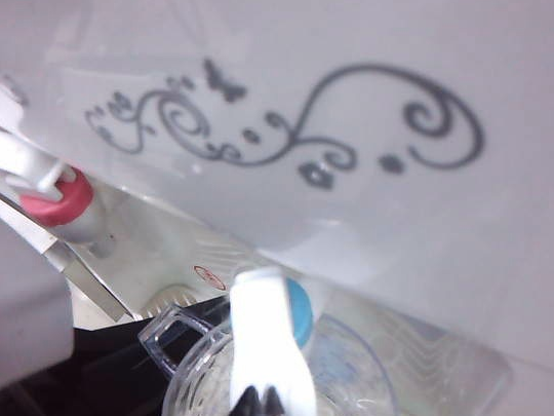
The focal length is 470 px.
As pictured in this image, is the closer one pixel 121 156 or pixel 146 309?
pixel 121 156

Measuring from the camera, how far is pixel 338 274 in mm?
97

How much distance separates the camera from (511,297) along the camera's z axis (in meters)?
0.072

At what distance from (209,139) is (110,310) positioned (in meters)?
0.475

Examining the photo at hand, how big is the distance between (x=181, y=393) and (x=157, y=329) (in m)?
0.032

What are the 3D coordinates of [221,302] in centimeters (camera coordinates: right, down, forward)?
(-2.6, 4.4, 21.9)

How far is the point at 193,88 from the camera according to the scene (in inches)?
3.00

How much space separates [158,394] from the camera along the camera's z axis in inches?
7.05

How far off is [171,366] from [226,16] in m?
0.156

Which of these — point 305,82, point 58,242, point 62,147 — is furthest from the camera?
point 58,242

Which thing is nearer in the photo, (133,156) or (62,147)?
(133,156)

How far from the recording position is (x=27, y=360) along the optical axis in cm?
11.7

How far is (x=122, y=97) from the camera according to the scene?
0.091 metres

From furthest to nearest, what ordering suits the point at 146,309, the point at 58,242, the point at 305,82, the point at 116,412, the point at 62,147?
the point at 58,242 > the point at 146,309 > the point at 116,412 > the point at 62,147 > the point at 305,82

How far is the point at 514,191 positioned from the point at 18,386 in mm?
177

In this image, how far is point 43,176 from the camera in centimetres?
17.6

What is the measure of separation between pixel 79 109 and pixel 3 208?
0.410 m

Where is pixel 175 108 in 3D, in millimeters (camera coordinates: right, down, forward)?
(-18, -18, 84)

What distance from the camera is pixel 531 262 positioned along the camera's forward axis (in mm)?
64

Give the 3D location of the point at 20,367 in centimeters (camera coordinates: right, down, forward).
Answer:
(-6.2, 3.8, 11.6)

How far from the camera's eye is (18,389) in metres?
0.168

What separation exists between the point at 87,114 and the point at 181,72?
4.1 centimetres

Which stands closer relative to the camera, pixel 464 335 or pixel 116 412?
pixel 464 335
